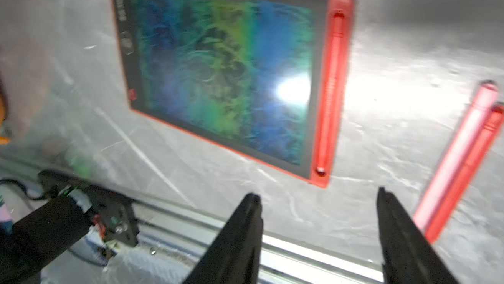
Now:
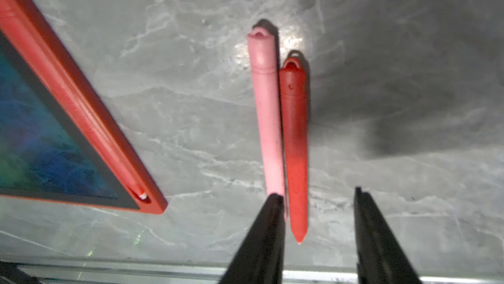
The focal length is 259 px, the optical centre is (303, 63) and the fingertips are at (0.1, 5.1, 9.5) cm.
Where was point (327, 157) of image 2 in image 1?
[487, 180]
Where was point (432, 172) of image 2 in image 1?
out of view
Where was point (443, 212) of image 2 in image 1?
out of view
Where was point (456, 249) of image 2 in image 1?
out of view
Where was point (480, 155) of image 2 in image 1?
out of view
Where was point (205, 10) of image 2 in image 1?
[459, 66]
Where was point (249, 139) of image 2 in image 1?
[434, 150]
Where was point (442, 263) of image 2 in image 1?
out of view
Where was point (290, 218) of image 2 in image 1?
[431, 221]
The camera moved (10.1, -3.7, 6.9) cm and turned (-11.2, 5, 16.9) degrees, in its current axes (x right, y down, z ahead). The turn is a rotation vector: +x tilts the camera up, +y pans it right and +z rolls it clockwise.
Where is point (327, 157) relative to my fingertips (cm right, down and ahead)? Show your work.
Same point in image 1: (487, 180)
Lens distortion: small
With the camera's turn undone = (487, 180) rotated by (11.2, -5, -16.9) degrees = (464, 71)
Shift in x = 464 − 327 = 137 px
Pixels from centre = 464 − 303 = 161 px
Depth = (focal length × move right − pixels from centre × move ahead) / shift = (259 × 10.1 − 161 × 6.9) / 137 = (2615.9 − 1110.9) / 137 = 1505 / 137 = 11.0 cm
Right of the camera ≈ 1.0 cm
Down from the camera ≈ 3.8 cm
From the fingertips = (right, down, depth) − fingertips = (1.0, 3.8, 11.0) − (0.1, 5.1, 9.5) = (0.9, -1.3, 1.5) cm
If I closed now, would that point be between the fingertips? no
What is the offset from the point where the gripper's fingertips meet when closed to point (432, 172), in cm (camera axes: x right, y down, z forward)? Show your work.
Same point in image 1: out of view, so can't triangulate
Depth by eye ≈ 10.6 cm
Right of the camera ≈ 5.3 cm
Down from the camera ≈ 4.2 cm
From the fingertips = (right, down, depth) − fingertips = (5.3, 4.2, 10.6) − (0.1, 5.1, 9.5) = (5.2, -0.9, 1.1) cm
If I closed now, would that point be between the fingertips? no
